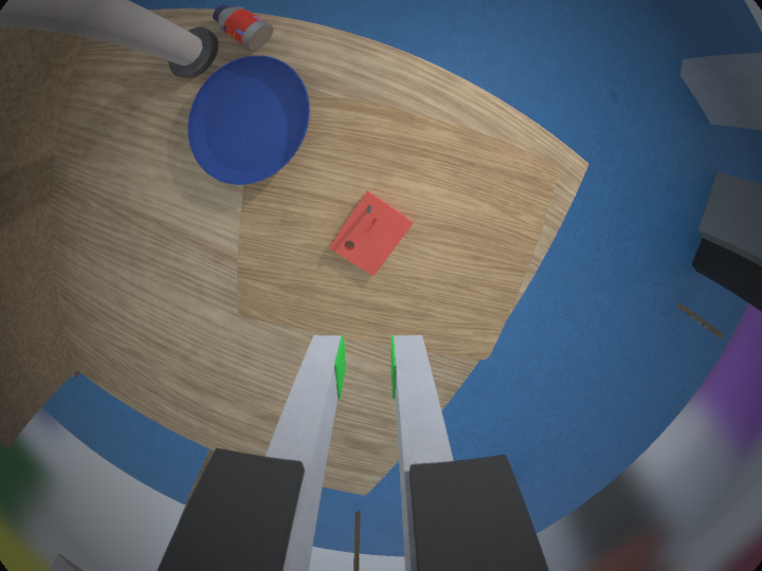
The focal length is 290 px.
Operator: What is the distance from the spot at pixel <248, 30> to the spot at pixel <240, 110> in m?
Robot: Around 0.12 metres
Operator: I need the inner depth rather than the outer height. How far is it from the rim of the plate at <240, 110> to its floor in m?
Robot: Around 0.02 metres
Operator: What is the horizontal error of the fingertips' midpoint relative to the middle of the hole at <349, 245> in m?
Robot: Around 0.06 metres
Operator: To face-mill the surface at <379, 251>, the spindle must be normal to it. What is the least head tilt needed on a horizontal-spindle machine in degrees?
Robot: Around 90°
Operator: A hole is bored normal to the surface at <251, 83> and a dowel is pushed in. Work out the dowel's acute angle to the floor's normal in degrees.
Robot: Around 0°
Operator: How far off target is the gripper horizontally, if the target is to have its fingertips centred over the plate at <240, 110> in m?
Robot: Around 0.24 metres
